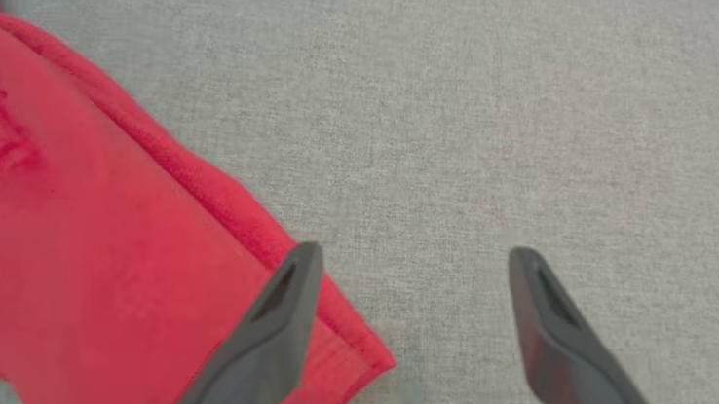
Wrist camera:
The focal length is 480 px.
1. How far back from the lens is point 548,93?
Point 548,93 appears at a camera distance of 25.5 cm.
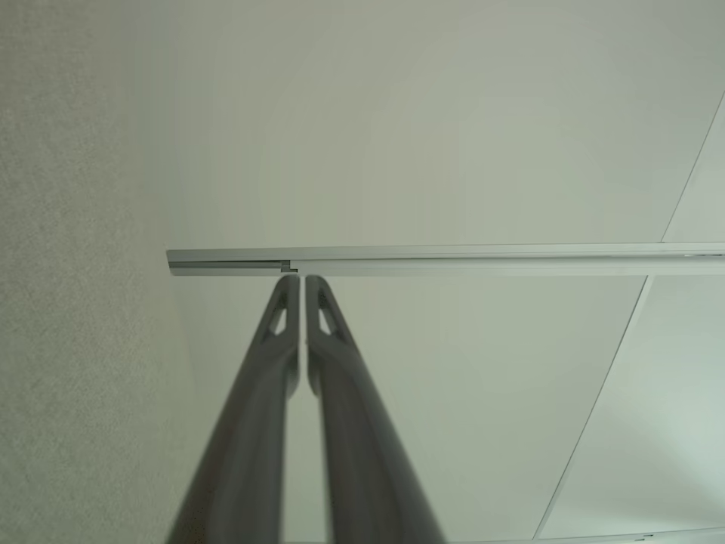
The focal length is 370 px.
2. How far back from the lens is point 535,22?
Point 535,22 appears at a camera distance of 51.3 cm.
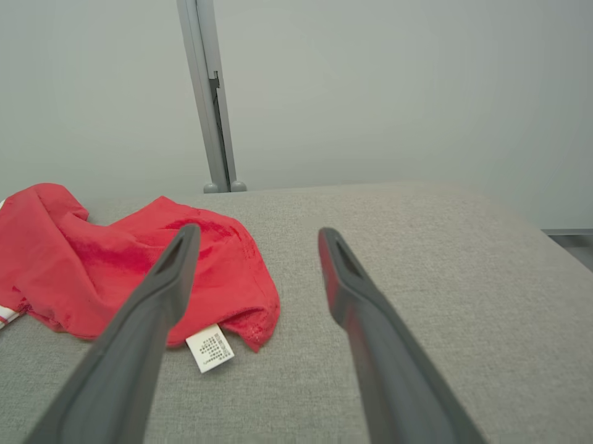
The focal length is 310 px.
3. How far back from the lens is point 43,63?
Point 43,63 appears at a camera distance of 56.7 cm.
